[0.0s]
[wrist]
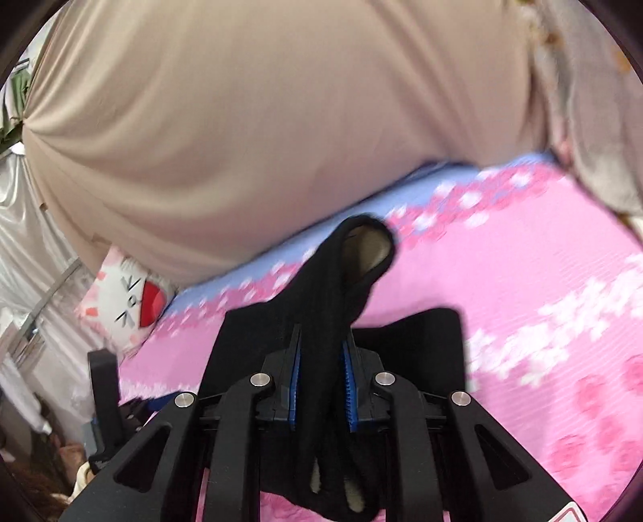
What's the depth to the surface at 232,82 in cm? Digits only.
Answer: 31.6
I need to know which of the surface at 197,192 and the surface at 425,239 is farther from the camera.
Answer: surface at 197,192
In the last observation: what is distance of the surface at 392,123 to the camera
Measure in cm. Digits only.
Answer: 38.0
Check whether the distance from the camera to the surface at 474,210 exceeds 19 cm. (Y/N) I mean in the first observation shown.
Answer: Y
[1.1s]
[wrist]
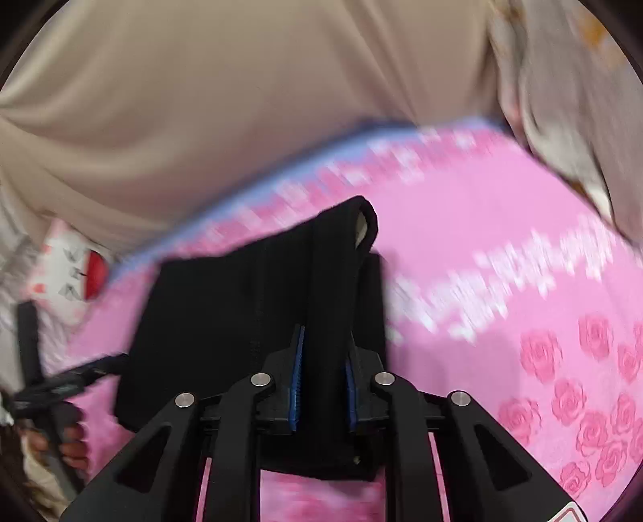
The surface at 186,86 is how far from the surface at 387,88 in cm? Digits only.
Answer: 36.1
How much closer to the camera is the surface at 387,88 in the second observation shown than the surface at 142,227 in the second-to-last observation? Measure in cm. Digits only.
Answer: 24.1
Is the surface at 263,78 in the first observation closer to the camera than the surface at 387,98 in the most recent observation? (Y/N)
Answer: Y
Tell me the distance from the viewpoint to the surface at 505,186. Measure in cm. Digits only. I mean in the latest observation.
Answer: 25.5
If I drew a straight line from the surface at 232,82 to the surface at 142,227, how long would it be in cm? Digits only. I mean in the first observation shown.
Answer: 51.7
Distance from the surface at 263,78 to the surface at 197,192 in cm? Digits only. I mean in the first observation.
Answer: 28.1
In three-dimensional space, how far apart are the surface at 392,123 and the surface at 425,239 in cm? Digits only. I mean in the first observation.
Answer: 21.8
